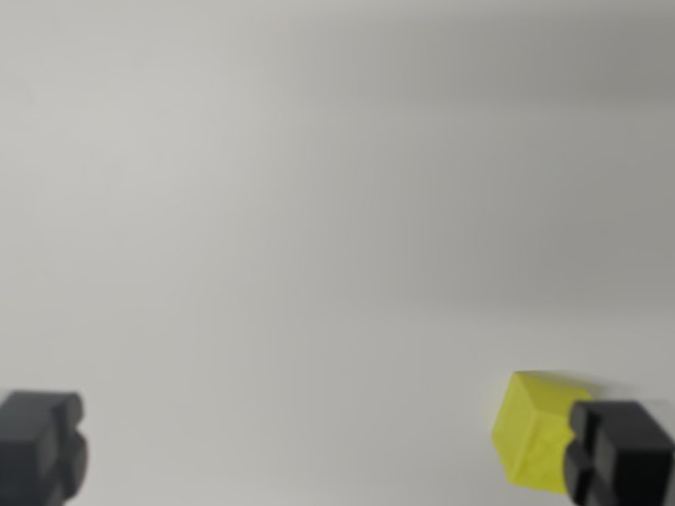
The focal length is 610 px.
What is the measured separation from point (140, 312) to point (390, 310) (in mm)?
175

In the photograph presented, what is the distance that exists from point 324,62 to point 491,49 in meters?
0.101

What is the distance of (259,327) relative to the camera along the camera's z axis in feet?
1.421

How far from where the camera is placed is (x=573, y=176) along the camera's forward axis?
39.6cm

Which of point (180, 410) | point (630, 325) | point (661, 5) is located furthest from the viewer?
point (180, 410)

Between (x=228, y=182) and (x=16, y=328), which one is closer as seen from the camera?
(x=228, y=182)

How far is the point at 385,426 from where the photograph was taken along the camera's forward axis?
45.5 cm

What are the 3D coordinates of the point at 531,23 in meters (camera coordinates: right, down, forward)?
(0.116, -0.138, 0.371)

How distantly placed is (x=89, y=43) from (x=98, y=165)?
7.6 centimetres

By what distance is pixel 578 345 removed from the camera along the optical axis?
432mm

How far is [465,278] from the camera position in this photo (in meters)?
0.419

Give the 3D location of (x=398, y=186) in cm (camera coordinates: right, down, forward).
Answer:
(4.0, -4.4, 40.0)

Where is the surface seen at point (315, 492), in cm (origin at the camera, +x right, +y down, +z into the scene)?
(-1.7, 18.3, 47.3)

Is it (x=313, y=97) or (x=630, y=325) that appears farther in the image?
(x=630, y=325)

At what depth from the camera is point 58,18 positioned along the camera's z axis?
37.9cm

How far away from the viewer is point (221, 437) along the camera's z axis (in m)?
0.461

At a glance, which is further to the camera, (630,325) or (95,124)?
(630,325)

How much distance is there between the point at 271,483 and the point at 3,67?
345 millimetres

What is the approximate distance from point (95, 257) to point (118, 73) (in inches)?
4.91

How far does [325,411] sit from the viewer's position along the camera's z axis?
45.3 cm

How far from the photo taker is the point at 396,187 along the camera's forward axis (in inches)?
15.77

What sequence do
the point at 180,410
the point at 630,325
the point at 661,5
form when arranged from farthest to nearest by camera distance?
the point at 180,410 > the point at 630,325 > the point at 661,5

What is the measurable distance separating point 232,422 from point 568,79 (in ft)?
1.078
